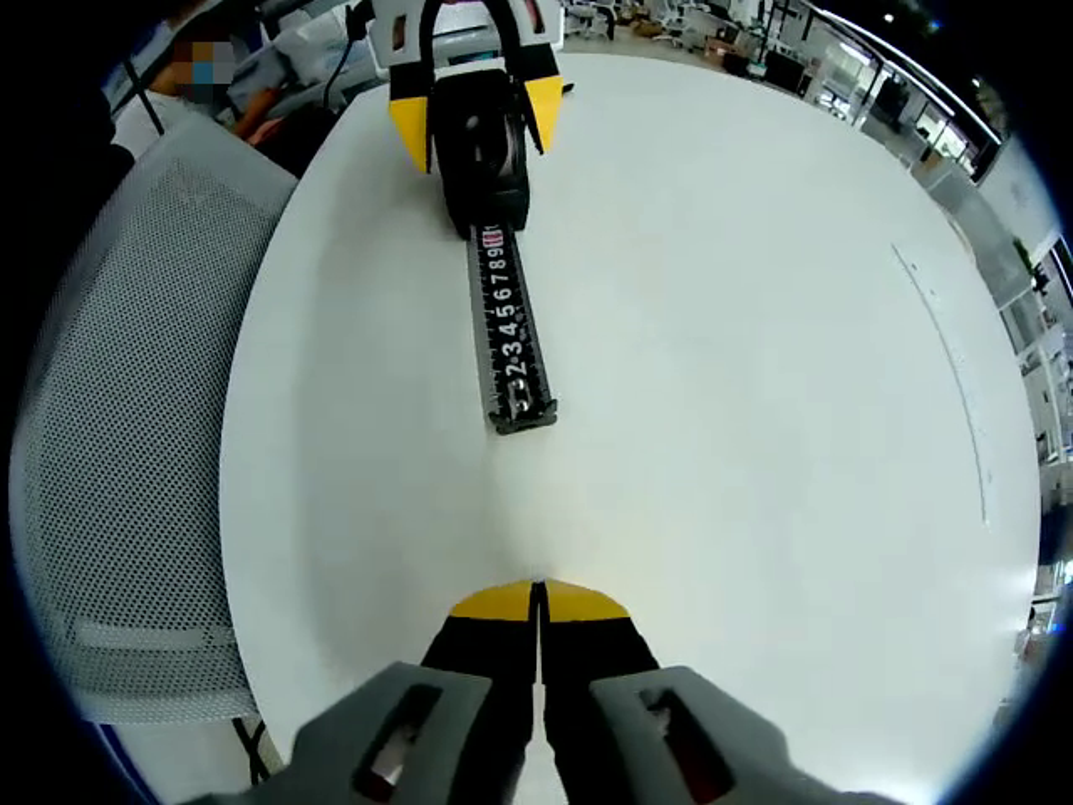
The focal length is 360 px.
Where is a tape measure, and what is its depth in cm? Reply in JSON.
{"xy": [515, 393], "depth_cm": 13.9}
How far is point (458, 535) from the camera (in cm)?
13.2
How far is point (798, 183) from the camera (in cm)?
21.3
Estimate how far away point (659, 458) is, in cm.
14.0
